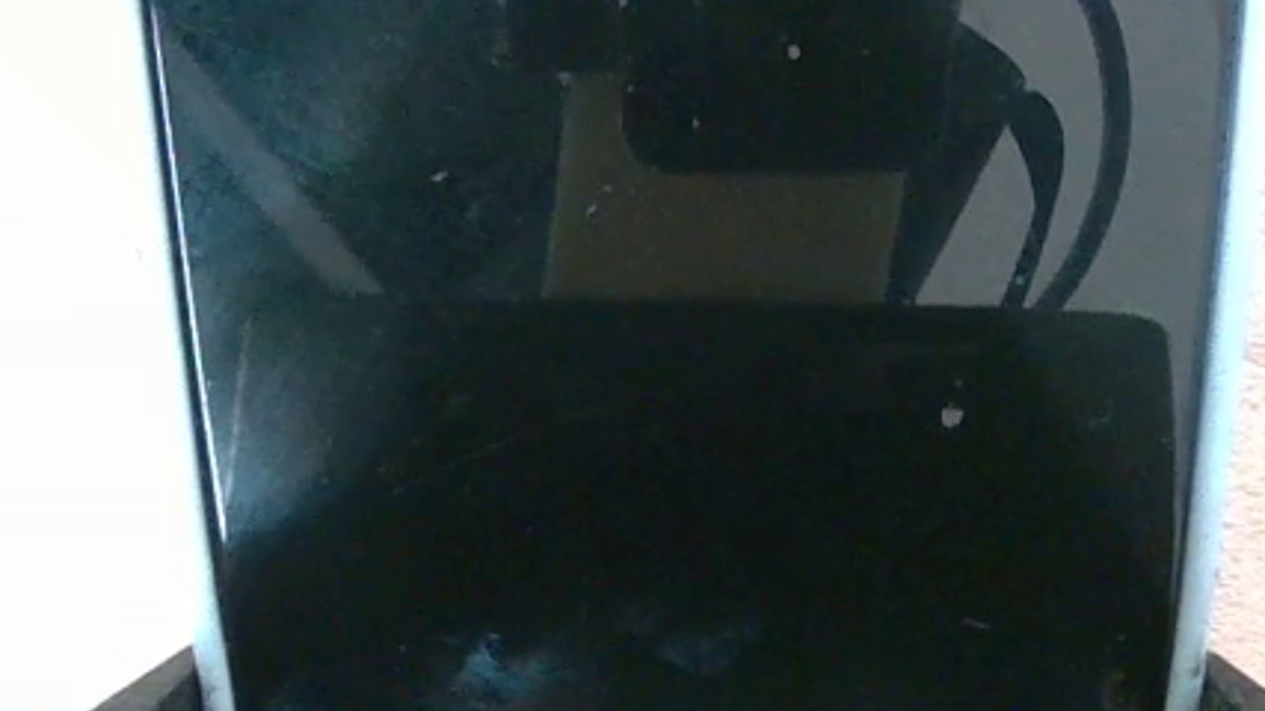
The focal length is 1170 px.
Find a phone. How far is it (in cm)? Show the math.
Position in the image: (697, 66)
Edge pixels: (188, 319), (1207, 319)
Apparent span = 1207 − 188 = 1019 px
Real span ≈ 6.8 cm
Depth = focal length × real span ÷ apparent span = 1170 × 6.8 ÷ 1019 = 7.8 cm
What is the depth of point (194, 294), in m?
0.078
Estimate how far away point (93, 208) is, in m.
0.087
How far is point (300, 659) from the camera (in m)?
0.083
